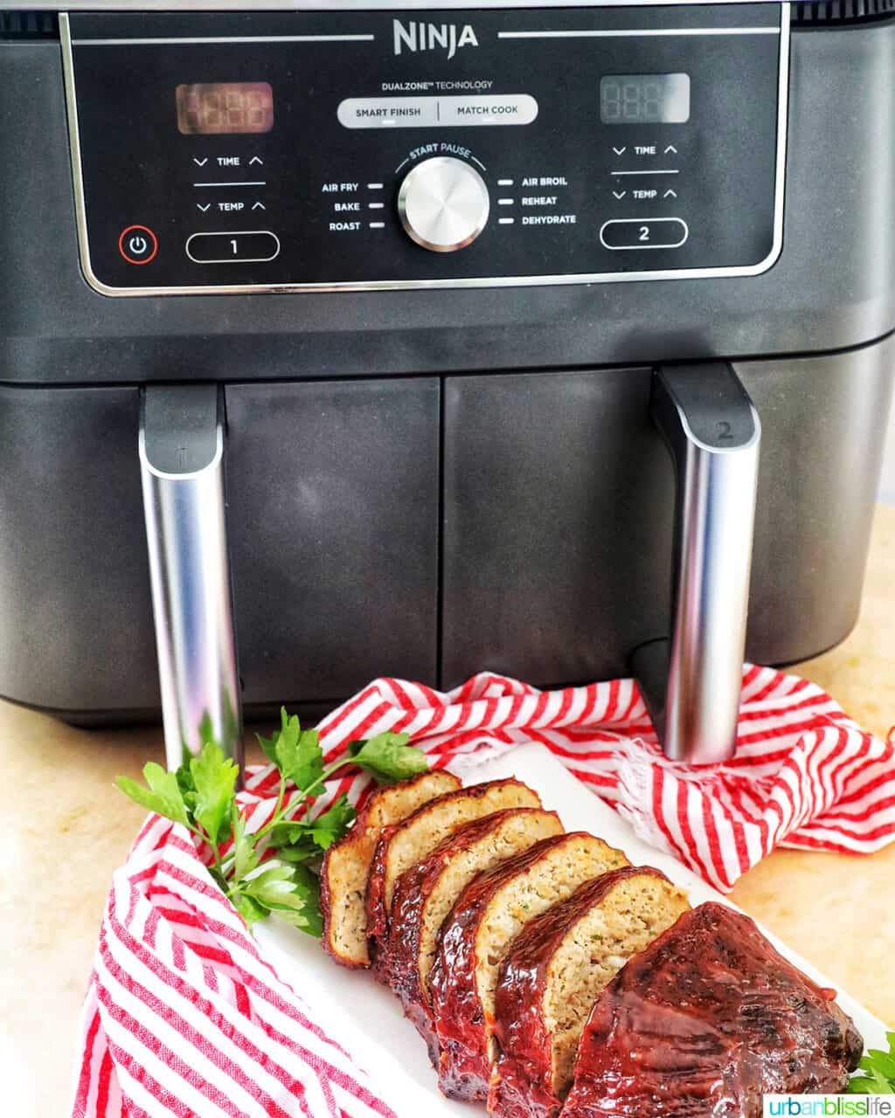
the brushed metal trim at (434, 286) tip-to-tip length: 0.28 m
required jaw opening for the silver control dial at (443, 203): 0.04 m
